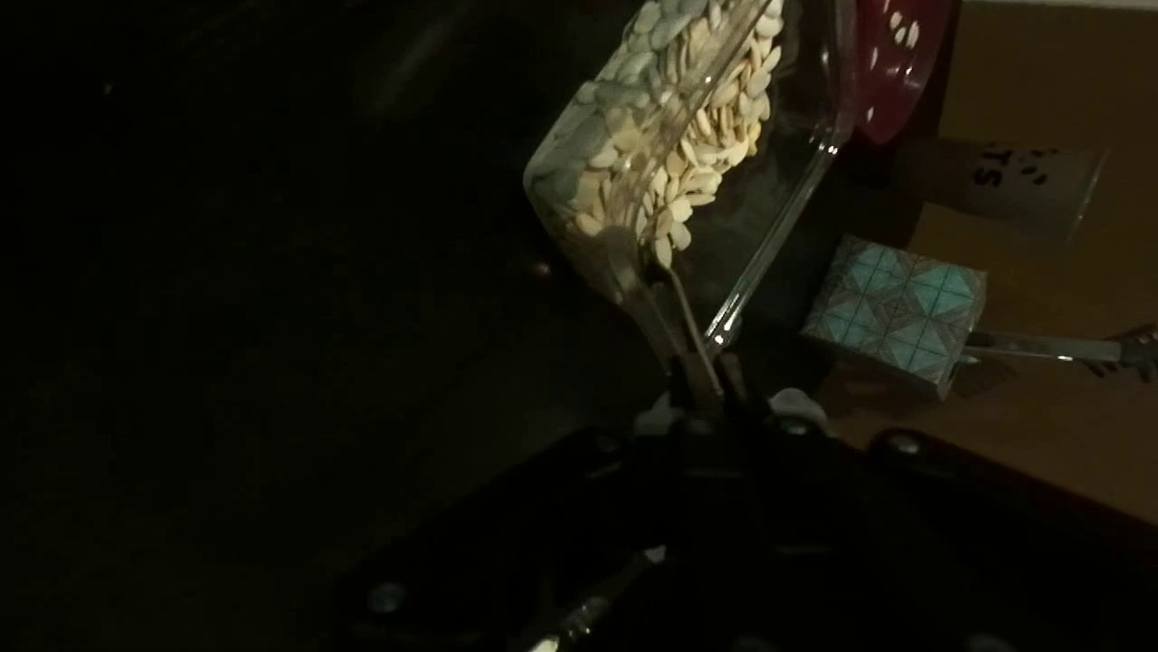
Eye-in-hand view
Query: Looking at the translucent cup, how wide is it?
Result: 73mm
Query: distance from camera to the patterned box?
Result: 604mm
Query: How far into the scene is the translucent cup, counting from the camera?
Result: 611mm
